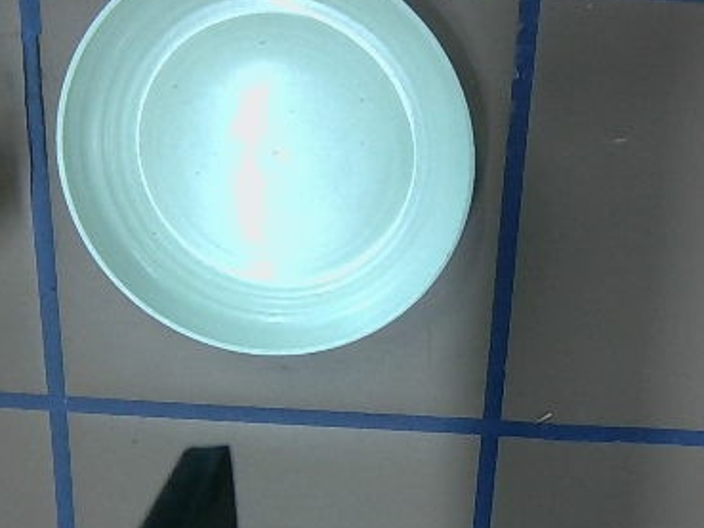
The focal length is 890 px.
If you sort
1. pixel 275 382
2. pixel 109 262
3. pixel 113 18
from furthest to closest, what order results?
pixel 275 382
pixel 109 262
pixel 113 18

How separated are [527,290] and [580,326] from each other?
0.035 m

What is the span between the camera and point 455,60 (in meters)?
0.422

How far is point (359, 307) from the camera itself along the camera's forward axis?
0.449m

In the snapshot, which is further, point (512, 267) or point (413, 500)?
point (413, 500)

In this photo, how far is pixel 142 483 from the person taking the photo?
51.6cm

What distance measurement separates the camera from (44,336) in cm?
49.1

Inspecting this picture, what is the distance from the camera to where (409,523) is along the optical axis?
51.1 cm

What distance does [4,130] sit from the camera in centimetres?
45.6

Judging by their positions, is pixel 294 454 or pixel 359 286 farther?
pixel 294 454

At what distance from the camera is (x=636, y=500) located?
493 mm

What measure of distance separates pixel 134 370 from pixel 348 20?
220 mm

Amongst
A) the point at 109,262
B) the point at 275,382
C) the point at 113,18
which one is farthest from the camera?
the point at 275,382

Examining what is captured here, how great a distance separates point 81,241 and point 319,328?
131 millimetres

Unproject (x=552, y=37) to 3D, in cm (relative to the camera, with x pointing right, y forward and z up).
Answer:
(9.5, 41.5, 10.8)

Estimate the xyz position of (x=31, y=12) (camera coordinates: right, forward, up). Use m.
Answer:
(-0.151, 0.436, 0.119)

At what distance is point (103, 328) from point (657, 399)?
298mm

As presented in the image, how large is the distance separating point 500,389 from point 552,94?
16.1 cm

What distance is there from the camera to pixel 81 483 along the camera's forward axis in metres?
0.520

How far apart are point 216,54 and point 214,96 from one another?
20 mm

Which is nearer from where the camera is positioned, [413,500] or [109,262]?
[109,262]

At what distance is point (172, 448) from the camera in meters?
0.507

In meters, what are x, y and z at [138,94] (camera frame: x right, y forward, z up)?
(-0.101, 0.433, 0.081)
